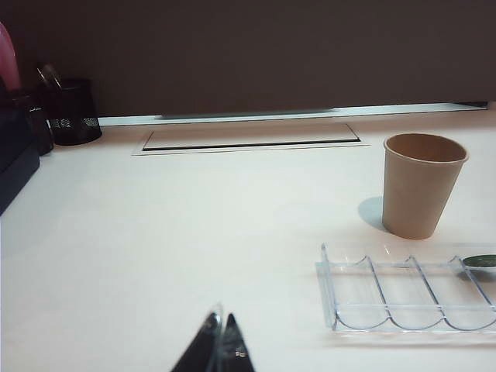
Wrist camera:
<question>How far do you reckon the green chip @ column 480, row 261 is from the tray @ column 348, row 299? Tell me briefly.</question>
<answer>Around 12.6 cm.</answer>
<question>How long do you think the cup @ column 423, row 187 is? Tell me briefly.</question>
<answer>Best guess, 11.0 cm.</answer>
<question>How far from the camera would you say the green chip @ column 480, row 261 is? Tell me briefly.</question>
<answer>Looks like 31.3 cm.</answer>
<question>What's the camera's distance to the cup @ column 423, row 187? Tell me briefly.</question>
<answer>33.5 cm from the camera.</answer>
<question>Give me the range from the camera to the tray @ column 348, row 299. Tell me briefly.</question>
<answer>Roughly 29.6 cm from the viewpoint.</answer>
